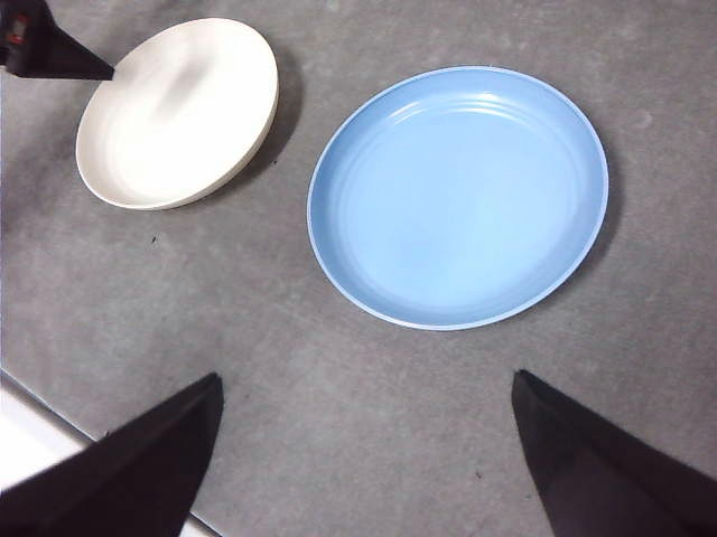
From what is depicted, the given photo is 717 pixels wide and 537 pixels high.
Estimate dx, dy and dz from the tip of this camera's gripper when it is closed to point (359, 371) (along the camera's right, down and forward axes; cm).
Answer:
(-0.7, 4.1, 21.4)

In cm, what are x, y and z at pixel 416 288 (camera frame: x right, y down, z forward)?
(3.3, 1.4, 34.2)

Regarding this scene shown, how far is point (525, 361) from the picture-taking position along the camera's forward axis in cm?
31.0

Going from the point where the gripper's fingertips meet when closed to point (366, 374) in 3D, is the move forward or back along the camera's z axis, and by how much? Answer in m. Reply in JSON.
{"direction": "forward", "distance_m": 0.212}

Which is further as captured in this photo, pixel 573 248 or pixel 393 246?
pixel 393 246

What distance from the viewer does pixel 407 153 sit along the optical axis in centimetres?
38.2

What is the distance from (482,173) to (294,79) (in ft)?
0.66

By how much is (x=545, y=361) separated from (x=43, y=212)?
1.519ft

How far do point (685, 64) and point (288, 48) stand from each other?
1.056 feet

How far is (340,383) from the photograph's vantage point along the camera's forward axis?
338mm

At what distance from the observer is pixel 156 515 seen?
0.09 meters

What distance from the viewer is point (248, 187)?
422 mm

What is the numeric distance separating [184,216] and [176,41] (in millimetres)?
181

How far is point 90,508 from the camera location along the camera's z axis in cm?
7.3

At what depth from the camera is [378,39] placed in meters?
0.44

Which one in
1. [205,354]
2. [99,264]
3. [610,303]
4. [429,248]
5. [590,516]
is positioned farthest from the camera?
[99,264]

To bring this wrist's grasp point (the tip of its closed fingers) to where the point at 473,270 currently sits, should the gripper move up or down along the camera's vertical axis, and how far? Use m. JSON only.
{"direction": "up", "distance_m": 0.028}

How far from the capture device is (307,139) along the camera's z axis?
0.42 meters

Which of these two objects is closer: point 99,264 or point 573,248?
point 573,248

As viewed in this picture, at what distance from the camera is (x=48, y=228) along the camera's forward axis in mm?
471

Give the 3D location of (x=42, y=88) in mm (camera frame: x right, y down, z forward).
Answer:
(-357, -196, 555)

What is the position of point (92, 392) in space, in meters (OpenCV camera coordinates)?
(-0.210, 0.096, 0.388)

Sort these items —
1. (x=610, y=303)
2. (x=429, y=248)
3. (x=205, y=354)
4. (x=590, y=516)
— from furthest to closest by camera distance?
1. (x=205, y=354)
2. (x=429, y=248)
3. (x=610, y=303)
4. (x=590, y=516)

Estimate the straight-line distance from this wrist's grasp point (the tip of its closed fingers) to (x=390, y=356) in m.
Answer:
0.21

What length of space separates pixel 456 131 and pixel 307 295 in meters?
0.17

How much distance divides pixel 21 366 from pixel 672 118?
20.78 inches

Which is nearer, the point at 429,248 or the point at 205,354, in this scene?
the point at 429,248
